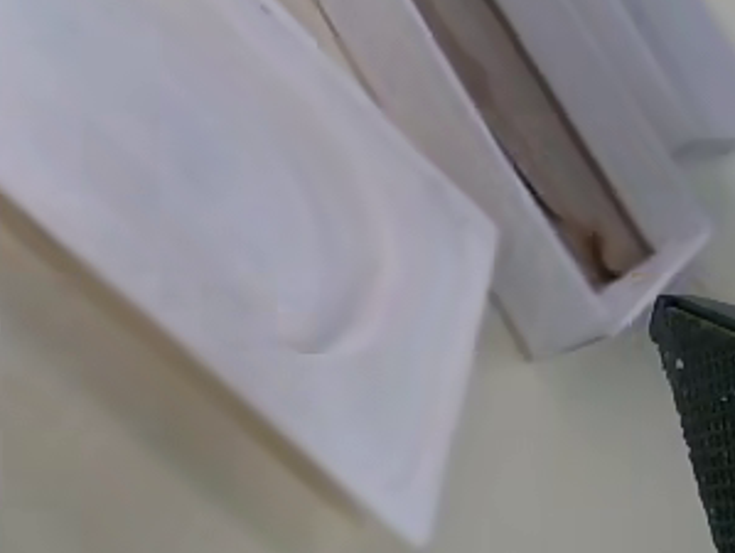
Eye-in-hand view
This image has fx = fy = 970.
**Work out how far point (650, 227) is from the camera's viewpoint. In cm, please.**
Around 32.8 centimetres

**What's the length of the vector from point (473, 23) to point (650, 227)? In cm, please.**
Around 8.8 centimetres

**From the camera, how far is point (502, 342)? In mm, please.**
Around 259 millimetres

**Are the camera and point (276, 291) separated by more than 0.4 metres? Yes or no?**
No

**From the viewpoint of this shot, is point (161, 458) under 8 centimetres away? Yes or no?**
No

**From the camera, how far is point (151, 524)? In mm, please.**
Around 151 millimetres

